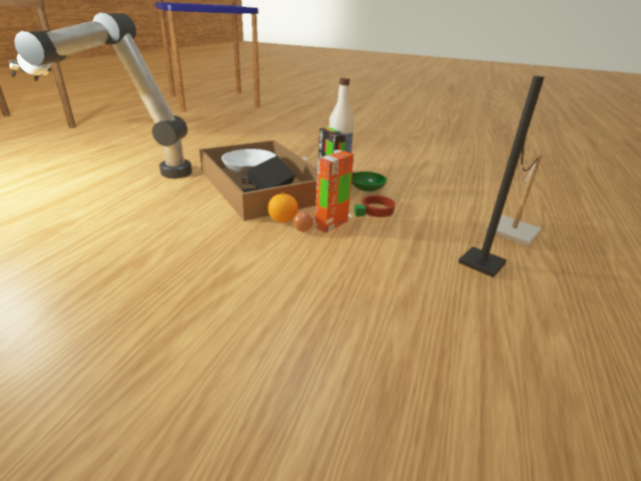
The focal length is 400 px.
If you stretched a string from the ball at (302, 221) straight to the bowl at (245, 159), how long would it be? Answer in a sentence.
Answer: I get 445 millimeters.
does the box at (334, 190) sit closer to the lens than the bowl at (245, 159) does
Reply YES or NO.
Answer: YES.
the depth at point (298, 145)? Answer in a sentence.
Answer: Point (298, 145) sits about 1567 millimeters away.
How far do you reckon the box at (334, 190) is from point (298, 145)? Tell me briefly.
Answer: About 693 millimeters, straight-line.
